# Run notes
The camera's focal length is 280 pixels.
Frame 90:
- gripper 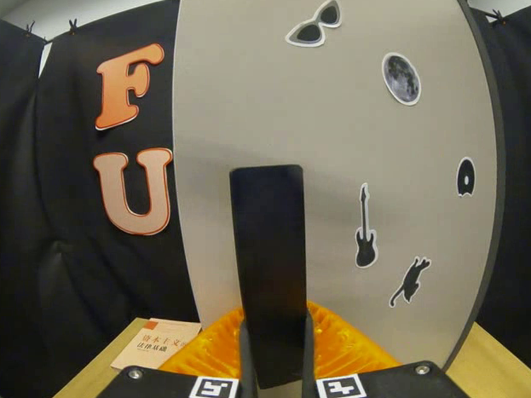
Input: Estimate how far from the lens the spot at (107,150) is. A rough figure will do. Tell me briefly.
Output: Looks like 680mm.
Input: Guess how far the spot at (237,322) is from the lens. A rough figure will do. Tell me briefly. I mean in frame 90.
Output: 128mm from the camera.
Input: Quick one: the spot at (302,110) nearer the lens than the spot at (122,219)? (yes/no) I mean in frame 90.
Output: Yes.
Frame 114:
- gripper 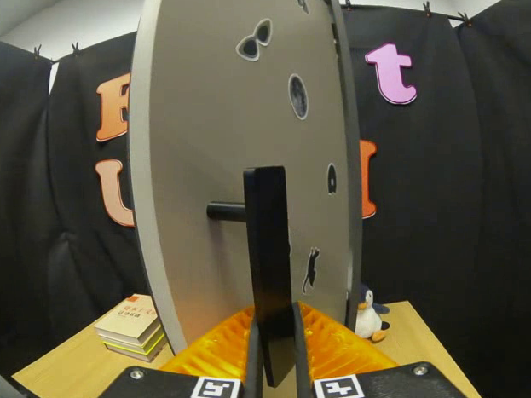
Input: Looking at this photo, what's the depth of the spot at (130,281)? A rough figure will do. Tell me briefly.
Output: Maybe 862mm.
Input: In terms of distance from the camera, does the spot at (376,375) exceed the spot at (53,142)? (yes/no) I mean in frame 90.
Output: No.
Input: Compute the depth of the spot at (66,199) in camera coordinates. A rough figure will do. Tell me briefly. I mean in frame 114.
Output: 861mm, roughly.
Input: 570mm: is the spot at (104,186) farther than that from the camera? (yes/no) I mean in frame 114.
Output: Yes.
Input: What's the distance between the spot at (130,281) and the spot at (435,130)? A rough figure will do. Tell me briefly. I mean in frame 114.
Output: Roughly 1193mm.
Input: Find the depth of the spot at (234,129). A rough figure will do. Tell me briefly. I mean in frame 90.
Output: Somewhere near 133mm.
